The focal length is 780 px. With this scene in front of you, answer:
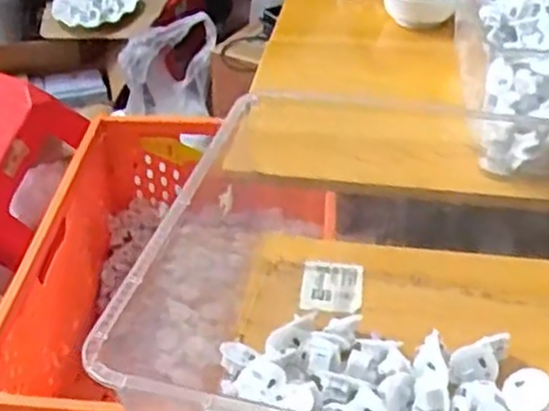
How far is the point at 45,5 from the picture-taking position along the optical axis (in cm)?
165.2

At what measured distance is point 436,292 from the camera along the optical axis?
2.110 ft

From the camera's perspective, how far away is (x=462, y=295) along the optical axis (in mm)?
639

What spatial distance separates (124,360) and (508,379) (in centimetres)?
79.7

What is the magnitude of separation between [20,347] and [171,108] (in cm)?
69.9

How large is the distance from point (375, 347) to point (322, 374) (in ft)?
0.158

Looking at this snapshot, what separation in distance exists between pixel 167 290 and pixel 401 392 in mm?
829

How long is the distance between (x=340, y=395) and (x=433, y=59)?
26.01 inches

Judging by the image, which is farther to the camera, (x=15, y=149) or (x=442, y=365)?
(x=15, y=149)

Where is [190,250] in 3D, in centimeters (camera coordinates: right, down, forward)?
(-14.3, 7.7, 133.0)

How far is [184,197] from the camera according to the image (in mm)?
500

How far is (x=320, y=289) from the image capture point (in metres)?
0.643

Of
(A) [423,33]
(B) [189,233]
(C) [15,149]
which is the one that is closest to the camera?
(A) [423,33]

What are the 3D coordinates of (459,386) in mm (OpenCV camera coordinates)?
(126, 124, 540)

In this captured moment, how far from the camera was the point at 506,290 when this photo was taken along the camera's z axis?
0.641 m

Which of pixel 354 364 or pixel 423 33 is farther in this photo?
pixel 423 33

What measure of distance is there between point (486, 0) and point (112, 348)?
733 mm

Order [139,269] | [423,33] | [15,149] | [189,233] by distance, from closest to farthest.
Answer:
[139,269] < [423,33] < [15,149] < [189,233]

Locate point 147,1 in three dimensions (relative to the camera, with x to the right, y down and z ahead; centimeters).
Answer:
(-27.0, -43.4, 166.9)

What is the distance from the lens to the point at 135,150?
1309 millimetres

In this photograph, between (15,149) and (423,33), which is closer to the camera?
(423,33)

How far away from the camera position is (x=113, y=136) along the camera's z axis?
4.142 feet

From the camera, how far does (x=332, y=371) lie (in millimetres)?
544
